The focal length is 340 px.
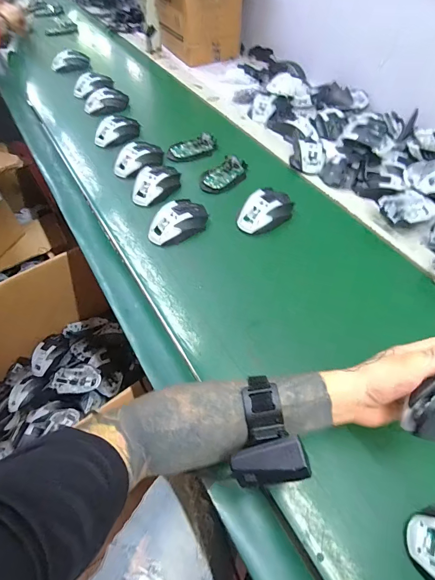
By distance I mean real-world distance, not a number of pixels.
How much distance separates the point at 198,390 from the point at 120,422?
7.9 centimetres

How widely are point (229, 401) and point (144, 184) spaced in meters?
0.477

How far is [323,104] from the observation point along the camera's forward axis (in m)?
0.837

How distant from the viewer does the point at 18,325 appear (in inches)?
32.01

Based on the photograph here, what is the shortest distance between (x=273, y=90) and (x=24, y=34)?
98.8cm

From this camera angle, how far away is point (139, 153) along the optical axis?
2.311ft

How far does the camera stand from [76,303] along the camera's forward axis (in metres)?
0.917

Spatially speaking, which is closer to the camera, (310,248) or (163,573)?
(163,573)

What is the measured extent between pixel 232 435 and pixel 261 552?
12.8cm

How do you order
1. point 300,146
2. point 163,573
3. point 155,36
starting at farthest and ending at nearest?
point 155,36, point 300,146, point 163,573

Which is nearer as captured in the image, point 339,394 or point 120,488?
point 120,488

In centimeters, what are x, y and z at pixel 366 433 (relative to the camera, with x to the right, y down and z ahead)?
(18.1, 17.4, 40.5)

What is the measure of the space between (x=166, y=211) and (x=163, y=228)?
0.109 ft

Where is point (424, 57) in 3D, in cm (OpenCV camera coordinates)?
(45.5, -51.3, 73.9)

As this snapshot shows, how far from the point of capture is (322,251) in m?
0.740

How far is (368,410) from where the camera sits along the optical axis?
1.085 feet

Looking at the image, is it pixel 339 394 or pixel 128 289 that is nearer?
pixel 339 394

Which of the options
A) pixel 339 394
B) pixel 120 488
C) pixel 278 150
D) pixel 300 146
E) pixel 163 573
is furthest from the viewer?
pixel 278 150

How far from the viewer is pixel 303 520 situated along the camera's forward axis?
1.165 feet

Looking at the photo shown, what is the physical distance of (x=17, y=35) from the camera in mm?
1187

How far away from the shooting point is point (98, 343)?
3.015ft

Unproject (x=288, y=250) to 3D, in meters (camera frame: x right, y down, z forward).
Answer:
(0.159, -0.088, 0.754)

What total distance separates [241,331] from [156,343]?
0.333m
